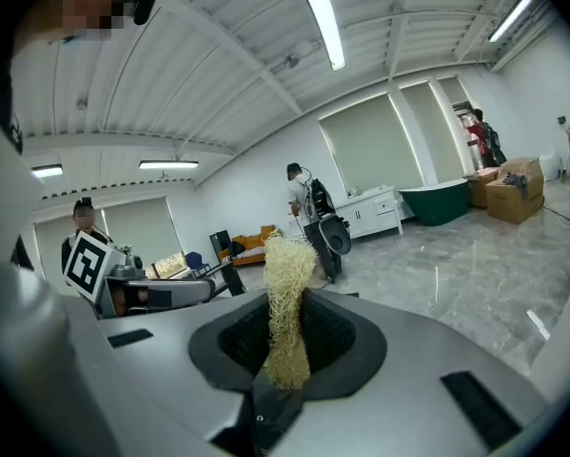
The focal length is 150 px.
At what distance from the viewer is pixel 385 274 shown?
4.630 feet

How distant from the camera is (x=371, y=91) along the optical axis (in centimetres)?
196.0

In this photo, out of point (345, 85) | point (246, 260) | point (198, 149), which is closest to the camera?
point (345, 85)

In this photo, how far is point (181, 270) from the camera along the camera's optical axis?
383.1cm

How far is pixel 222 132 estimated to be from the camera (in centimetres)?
253.5

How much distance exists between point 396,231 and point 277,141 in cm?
297.6

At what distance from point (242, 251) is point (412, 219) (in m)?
3.744

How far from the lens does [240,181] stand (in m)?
3.643

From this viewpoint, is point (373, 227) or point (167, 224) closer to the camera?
point (373, 227)

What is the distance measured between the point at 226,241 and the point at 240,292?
13.359 ft

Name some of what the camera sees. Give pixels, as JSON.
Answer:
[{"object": "yellow fibre scrubber", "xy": [287, 292]}]

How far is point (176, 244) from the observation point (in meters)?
3.817

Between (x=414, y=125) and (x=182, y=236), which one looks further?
(x=182, y=236)

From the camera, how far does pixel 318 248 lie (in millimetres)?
1685

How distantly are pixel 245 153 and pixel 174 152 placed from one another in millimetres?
1596

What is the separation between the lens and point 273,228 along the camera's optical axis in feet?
11.623

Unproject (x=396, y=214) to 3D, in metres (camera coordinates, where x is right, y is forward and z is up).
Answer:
(1.733, 1.996, 0.194)

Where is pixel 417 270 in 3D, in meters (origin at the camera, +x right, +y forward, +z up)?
(1.330, 1.198, -0.451)
